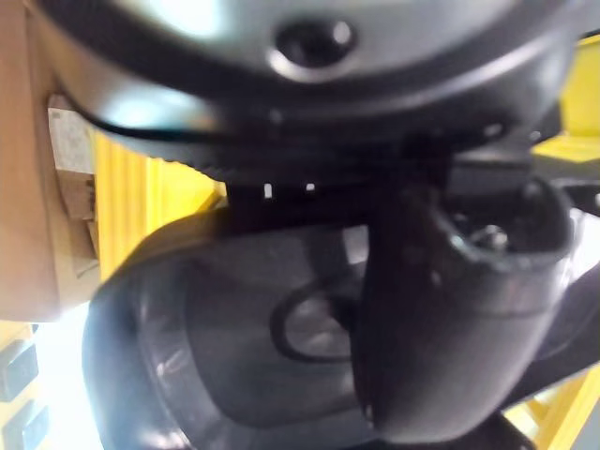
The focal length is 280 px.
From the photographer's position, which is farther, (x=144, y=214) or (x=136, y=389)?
(x=144, y=214)

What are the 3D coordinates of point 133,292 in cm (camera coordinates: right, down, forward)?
(-5.0, 1.4, 7.7)

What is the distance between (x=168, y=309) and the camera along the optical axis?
0.09m

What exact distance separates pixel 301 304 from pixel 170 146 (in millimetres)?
57

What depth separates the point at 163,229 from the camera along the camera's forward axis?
0.277 feet

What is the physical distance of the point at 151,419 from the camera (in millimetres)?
94

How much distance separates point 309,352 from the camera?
9.8cm

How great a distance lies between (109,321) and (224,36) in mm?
77

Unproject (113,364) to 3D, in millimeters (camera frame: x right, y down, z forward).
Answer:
(-59, 37, 82)

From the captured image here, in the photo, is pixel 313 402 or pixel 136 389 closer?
pixel 136 389

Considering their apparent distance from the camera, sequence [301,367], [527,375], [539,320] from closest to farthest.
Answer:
[539,320]
[301,367]
[527,375]

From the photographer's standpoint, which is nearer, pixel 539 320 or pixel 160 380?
pixel 539 320

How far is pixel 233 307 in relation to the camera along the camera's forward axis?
0.09 meters

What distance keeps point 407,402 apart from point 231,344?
0.186 feet

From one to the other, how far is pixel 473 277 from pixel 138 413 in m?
0.11

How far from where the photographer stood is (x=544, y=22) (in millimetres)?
43

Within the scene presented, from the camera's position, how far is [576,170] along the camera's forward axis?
0.235 feet

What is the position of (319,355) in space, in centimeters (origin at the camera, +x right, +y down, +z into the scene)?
(0.3, 4.1, 9.8)

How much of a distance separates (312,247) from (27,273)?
2.239 ft

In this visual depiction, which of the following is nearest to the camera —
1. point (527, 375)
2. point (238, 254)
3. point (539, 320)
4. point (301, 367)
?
point (539, 320)

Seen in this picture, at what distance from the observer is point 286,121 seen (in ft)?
0.17

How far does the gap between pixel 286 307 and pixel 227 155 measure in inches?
2.02

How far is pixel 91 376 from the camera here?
7.9 cm
